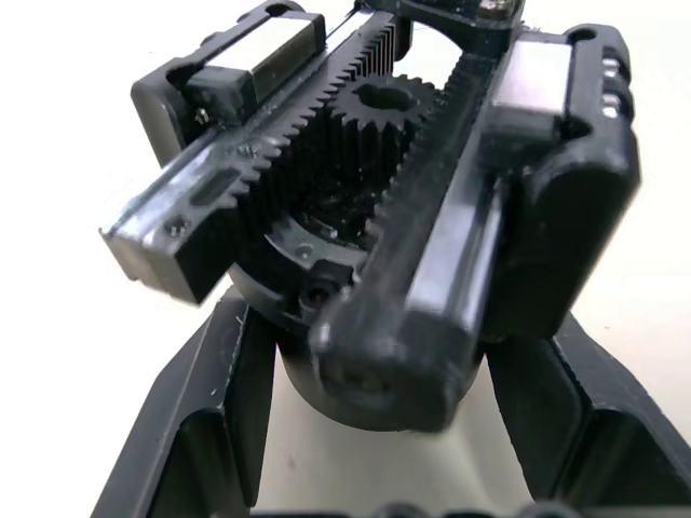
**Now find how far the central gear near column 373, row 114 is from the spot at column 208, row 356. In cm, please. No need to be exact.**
5 cm

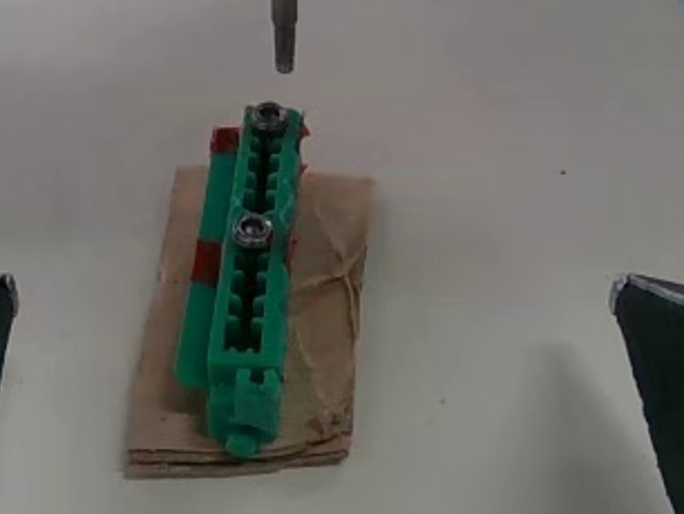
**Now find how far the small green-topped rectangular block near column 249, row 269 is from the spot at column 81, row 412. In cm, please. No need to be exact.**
3 cm

